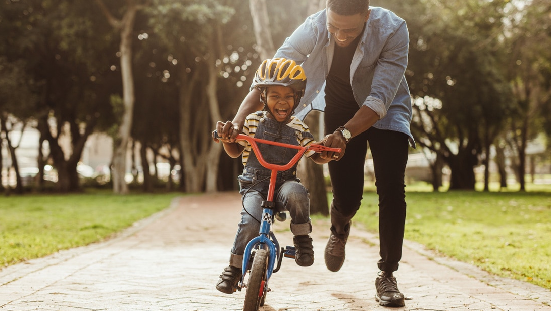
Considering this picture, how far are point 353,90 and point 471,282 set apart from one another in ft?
6.49

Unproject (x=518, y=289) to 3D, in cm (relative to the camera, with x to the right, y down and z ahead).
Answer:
(188, 104, 417)

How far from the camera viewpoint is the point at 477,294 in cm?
397

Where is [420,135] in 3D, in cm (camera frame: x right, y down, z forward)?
(791, -107, 2938)

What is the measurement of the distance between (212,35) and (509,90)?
13.2 meters

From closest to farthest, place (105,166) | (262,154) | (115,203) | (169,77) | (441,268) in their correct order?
(262,154)
(441,268)
(115,203)
(169,77)
(105,166)

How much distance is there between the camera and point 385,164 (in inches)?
146

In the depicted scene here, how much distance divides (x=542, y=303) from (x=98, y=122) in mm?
25747

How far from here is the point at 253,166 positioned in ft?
11.4

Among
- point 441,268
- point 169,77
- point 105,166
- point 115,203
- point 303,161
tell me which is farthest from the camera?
point 105,166

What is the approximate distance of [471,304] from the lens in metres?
3.64

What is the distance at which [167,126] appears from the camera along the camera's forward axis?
2966cm

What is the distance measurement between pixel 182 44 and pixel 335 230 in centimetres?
1916

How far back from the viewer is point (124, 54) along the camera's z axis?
2134cm

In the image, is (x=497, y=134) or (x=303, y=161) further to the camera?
(x=497, y=134)

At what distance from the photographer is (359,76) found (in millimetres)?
3732

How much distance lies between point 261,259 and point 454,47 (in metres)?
22.4

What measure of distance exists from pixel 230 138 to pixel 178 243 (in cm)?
442

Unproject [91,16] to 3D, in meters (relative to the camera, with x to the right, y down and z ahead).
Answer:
(-7.13, -5.37, 21.03)

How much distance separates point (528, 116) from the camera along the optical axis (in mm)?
27766

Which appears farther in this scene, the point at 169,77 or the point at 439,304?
the point at 169,77

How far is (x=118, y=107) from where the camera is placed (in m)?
21.8

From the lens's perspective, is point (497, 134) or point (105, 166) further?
point (105, 166)
